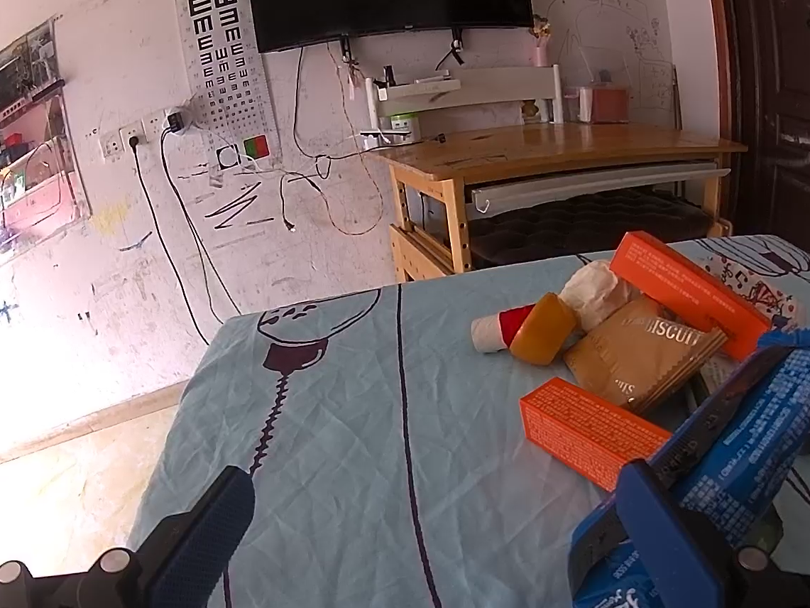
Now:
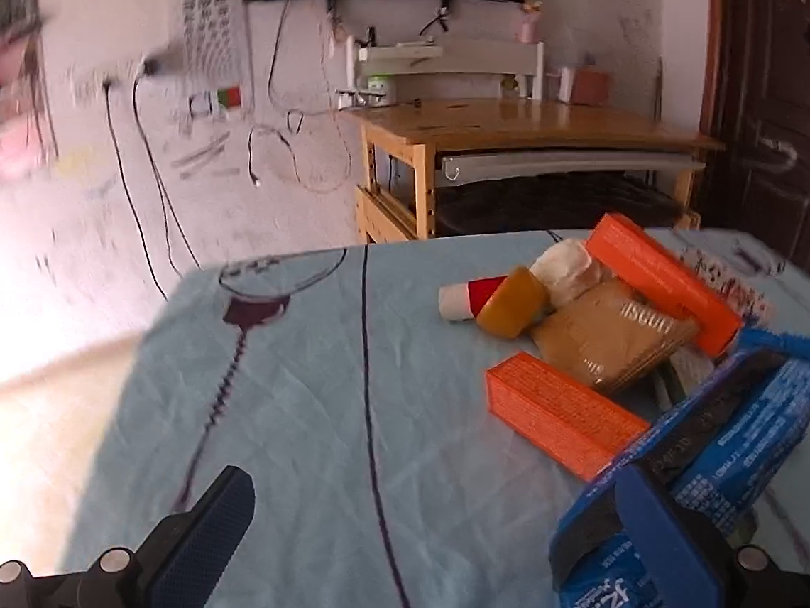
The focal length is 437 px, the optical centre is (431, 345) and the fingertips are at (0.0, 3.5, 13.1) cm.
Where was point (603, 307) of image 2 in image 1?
[631, 326]
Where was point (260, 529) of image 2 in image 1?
[303, 563]
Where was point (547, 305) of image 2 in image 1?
[578, 328]
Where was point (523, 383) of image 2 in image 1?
[556, 408]
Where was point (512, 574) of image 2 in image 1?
[550, 598]
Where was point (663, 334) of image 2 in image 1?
[691, 347]
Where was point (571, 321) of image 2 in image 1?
[602, 342]
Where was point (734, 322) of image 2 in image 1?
[762, 326]
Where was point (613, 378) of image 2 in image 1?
[644, 395]
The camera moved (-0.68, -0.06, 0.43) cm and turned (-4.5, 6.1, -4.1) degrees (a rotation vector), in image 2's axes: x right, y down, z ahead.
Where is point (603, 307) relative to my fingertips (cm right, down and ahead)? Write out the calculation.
Same point in image 1: (631, 326)
Lens distortion: too large to triangulate
Estimated depth ≈ 19.8 cm
Right of the camera ≈ 8.3 cm
Down from the camera ≈ -1.8 cm
From the fingertips = (right, down, depth) - fingertips = (8.3, -1.8, 19.8) - (0.0, 3.5, 13.1) = (8.3, -5.3, 6.7) cm
Between the fingers? no
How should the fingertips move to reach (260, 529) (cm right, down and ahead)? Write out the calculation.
Same point in image 1: (303, 563)
Lens distortion: too large to triangulate
Estimated depth ≈ 14.8 cm
Right of the camera ≈ -6.5 cm
Down from the camera ≈ 7.0 cm
From the fingertips = (right, down, depth) - fingertips = (-6.5, 7.0, 14.8) - (0.0, 3.5, 13.1) = (-6.5, 3.5, 1.7) cm
Between the fingers? no
